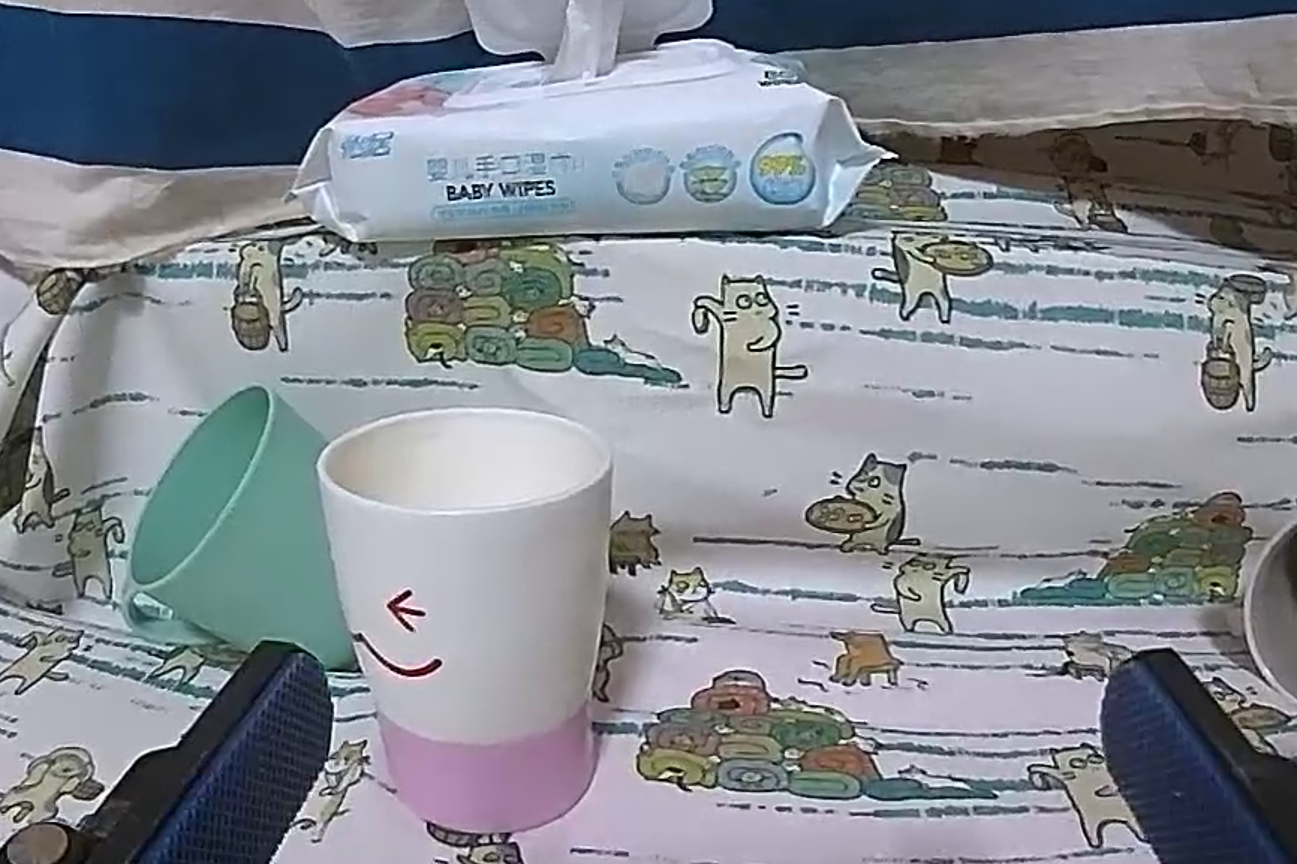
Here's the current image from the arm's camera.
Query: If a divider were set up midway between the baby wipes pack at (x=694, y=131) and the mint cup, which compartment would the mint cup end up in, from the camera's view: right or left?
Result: left
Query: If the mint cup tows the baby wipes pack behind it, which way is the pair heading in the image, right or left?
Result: left
